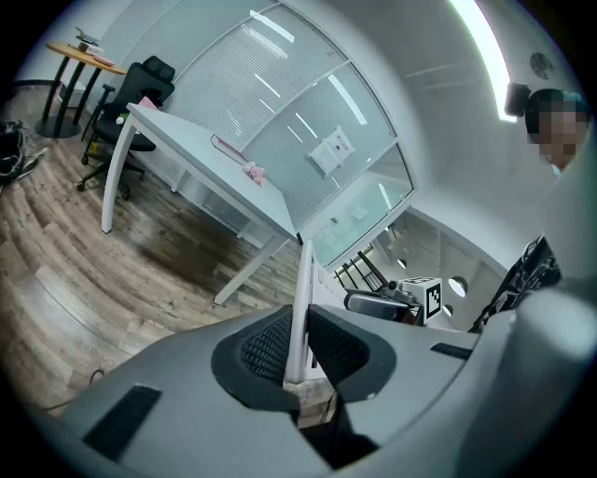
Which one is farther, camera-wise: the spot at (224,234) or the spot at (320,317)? the spot at (224,234)
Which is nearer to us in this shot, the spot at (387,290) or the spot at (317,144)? the spot at (387,290)
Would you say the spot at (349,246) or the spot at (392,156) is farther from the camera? the spot at (349,246)
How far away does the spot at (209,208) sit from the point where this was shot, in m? 1.49 meters
